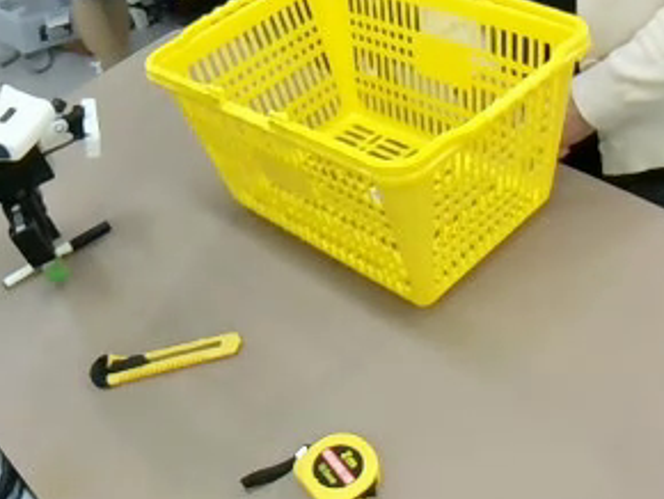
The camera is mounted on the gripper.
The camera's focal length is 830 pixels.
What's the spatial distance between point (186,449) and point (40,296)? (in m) 0.29m.
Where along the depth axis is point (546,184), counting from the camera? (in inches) 30in.
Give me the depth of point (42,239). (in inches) 32in.
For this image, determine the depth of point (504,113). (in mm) 614mm.
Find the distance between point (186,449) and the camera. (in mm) 665mm.
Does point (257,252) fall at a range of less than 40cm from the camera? No.
